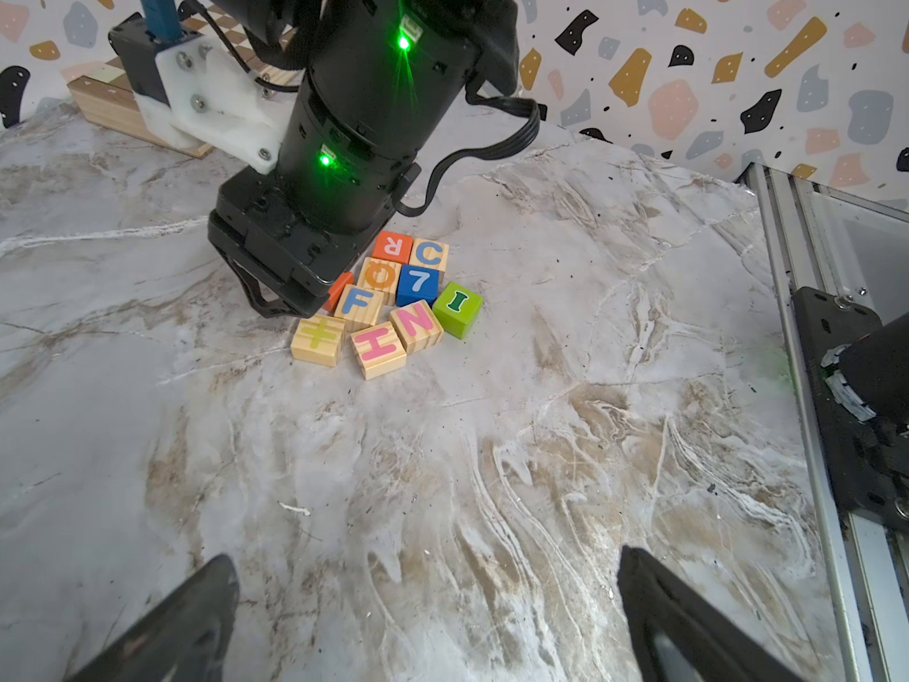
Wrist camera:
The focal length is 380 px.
Does the block at (458,304) have a width larger than 0.016 m?
Answer:
Yes
Distance from the cube at (319,337) to the block at (458,304)?
Answer:
0.101 m
Which sits further from the lens, the block at (458,304) or the chessboard?
Answer:
The chessboard
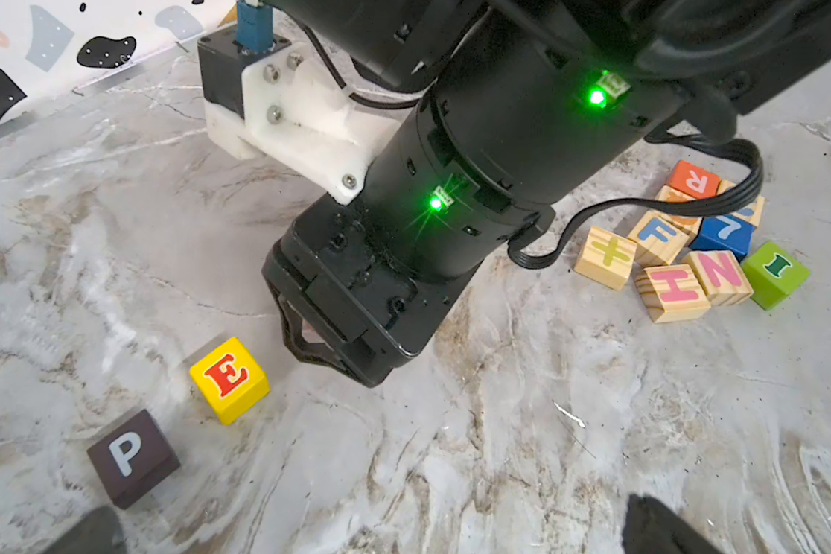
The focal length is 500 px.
Does the cube at (667,287) have a width larger than 0.02 m?
Answer:
Yes
Distance from the block at (777,274) to the cube at (667,287)?
Answer:
0.069 m
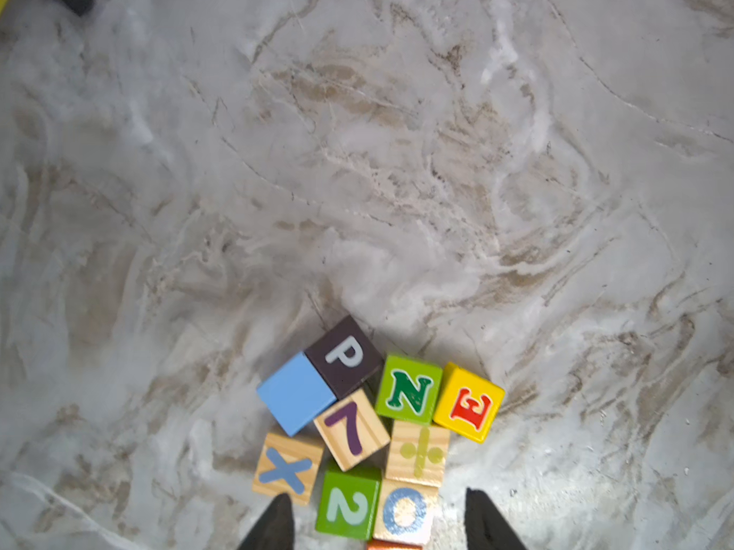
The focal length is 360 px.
Distance from the cube at (348,506) to the block at (295,393)?
Answer:
0.060 m
